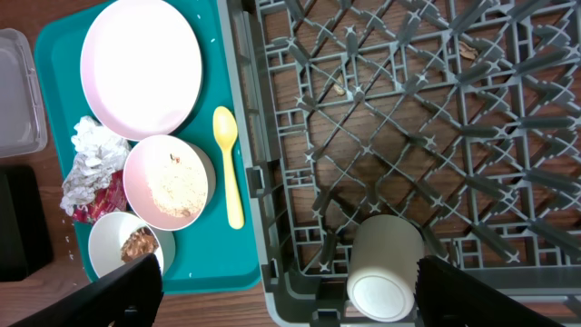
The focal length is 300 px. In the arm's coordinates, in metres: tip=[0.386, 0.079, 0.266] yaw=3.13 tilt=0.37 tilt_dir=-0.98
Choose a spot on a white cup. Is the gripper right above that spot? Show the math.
White cup: pixel (388, 244)
Spot straight below the gripper: (337, 165)
Offset right in the picture: about 0.054 m
Offset up in the picture: about -0.062 m
Picture right, in the arm's axes = (cos(yaw), sin(yaw)) = (cos(3.13), sin(3.13)) = (-1.000, 0.012)
Picture up, in the arm's axes = (-sin(yaw), cos(yaw)) = (-0.012, -1.000)
Move = offset right * picture right + offset up * picture up = 0.054 * (-1.000, 0.012) + (-0.062) * (-0.012, -1.000) = (-0.053, 0.063) m
Goal = tip + move = (0.386, 0.079) + (-0.053, 0.063) = (0.333, 0.142) m
Distance to move = sqrt((-0.053)^2 + 0.063^2) = 0.082 m
Lined up (within 0.02 m)? 0.082 >= 0.02, so no
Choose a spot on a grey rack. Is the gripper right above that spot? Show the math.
Grey rack: pixel (458, 162)
Spot straight below the gripper: (337, 165)
Offset right in the picture: about 0.131 m
Offset up in the picture: about 0.010 m
Picture right, in the arm's axes = (cos(yaw), sin(yaw)) = (cos(3.13), sin(3.13)) = (-1.000, 0.012)
Picture up, in the arm's axes = (-sin(yaw), cos(yaw)) = (-0.012, -1.000)
Move = offset right * picture right + offset up * picture up = 0.131 * (-1.000, 0.012) + 0.010 * (-0.012, -1.000) = (-0.131, -0.008) m
Goal = tip + move = (0.386, 0.079) + (-0.131, -0.008) = (0.255, 0.071) m
Distance to move = sqrt((-0.131)^2 + (-0.008)^2) = 0.131 m
Lined up (within 0.02 m)? 0.131 >= 0.02, so no
